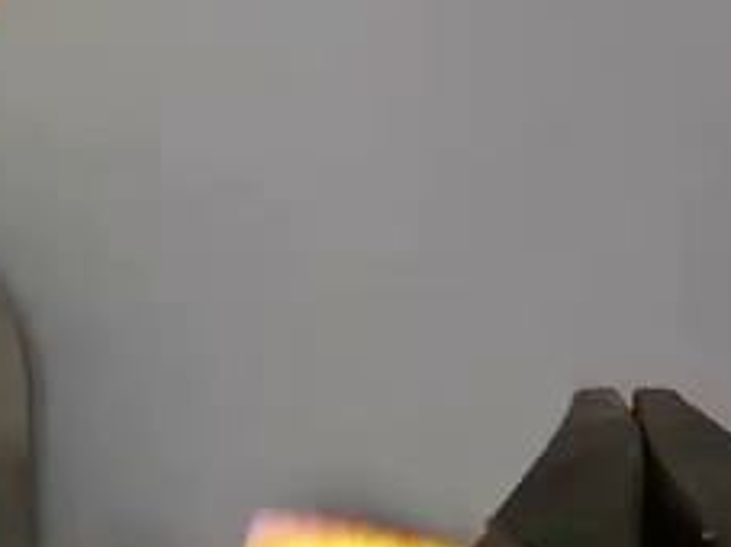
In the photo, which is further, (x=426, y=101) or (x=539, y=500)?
(x=426, y=101)

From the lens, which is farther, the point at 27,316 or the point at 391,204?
the point at 27,316

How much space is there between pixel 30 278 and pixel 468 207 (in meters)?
0.094

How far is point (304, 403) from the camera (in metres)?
0.193

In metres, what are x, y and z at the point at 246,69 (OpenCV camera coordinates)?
(-0.020, -0.035, 0.186)

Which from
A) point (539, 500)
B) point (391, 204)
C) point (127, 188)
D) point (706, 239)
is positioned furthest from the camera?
point (127, 188)

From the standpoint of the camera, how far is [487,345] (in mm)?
174

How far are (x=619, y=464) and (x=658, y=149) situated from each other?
84mm

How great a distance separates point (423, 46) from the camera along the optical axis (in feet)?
0.559

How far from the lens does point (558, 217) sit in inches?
6.48

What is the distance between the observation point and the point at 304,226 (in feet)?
0.612

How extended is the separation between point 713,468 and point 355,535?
0.392 ft

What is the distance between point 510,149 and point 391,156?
0.021m

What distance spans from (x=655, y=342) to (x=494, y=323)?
2.7 centimetres

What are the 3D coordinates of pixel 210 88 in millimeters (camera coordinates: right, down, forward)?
(-26, -33, 190)

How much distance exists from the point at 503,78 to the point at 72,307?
99mm

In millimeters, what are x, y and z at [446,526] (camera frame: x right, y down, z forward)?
(15, 45, 184)

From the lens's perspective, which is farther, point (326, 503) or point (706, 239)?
point (326, 503)

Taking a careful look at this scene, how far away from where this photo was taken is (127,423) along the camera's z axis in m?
0.212

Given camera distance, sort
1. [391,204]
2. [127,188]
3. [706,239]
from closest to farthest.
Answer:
[706,239], [391,204], [127,188]

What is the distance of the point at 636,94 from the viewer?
0.156 meters

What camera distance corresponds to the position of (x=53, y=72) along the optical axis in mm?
205

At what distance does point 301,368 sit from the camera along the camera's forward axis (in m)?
0.192
